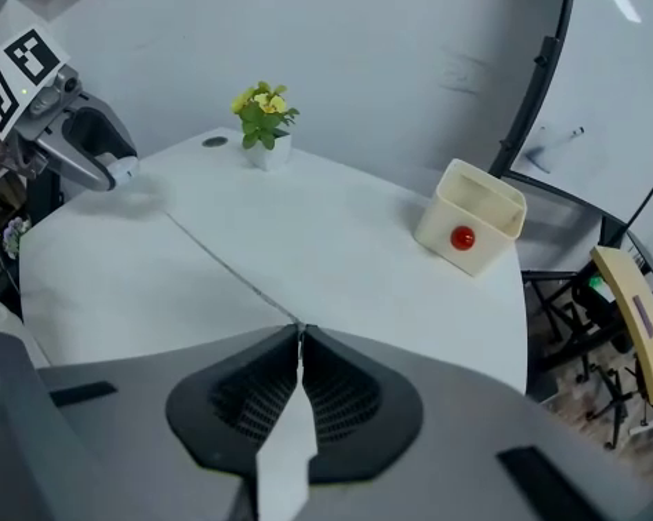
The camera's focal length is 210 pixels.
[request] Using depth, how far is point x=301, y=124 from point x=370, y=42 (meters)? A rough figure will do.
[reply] ~0.34 m
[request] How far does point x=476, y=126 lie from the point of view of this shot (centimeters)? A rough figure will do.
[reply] ~56 cm
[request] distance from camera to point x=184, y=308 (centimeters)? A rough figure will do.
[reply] ~20 cm
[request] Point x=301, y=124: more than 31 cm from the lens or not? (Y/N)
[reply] Y
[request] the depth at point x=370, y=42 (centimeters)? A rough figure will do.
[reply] ~39 cm
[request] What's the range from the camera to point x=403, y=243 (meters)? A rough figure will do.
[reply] ~0.30 m
